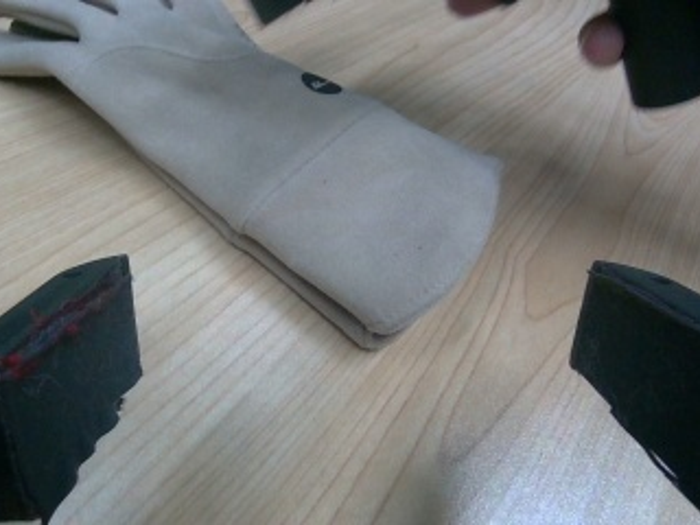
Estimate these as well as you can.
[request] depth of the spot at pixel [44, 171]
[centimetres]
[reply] 16.6 cm
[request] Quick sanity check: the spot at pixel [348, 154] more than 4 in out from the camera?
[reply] yes
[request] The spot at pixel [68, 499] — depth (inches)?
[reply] 3.9 in
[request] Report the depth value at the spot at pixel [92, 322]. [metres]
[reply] 0.071 m
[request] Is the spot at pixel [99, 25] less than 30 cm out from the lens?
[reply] yes
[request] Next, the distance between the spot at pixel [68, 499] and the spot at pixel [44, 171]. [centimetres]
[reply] 12.0 cm
